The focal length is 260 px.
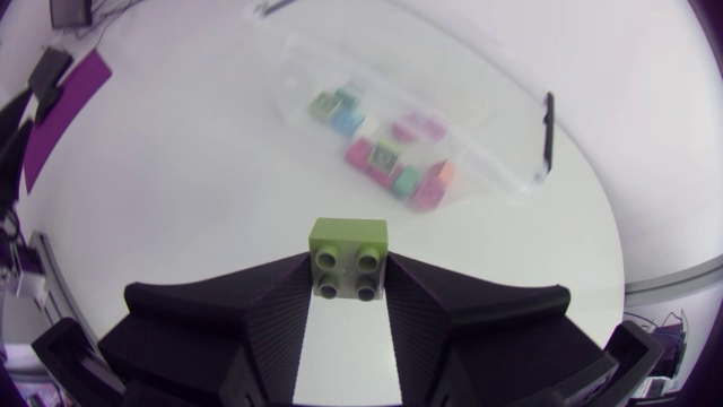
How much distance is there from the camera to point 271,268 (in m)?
0.073

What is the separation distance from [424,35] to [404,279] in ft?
1.820

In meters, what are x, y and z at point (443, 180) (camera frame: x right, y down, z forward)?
(0.082, -0.009, 0.220)

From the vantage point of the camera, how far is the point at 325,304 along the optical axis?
0.264 m

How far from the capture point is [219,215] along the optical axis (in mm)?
276

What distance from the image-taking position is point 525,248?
331 millimetres

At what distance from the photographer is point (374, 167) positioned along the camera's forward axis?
0.291m

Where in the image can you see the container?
(504, 158)

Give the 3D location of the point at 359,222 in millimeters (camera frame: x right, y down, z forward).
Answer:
(3, 13, 105)

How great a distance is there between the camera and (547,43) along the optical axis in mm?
349

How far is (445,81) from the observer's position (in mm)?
415

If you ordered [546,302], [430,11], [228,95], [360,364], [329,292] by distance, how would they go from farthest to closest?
1. [430,11]
2. [228,95]
3. [360,364]
4. [329,292]
5. [546,302]

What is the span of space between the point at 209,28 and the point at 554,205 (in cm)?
75.7

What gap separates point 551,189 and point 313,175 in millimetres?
437

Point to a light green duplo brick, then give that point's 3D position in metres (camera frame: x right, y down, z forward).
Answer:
(347, 259), at (-0.002, 0.026, 0.096)

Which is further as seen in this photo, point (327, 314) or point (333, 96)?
point (327, 314)

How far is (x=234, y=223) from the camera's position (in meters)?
0.277

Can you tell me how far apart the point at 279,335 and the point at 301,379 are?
0.245 m

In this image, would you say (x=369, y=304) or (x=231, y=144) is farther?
(x=231, y=144)
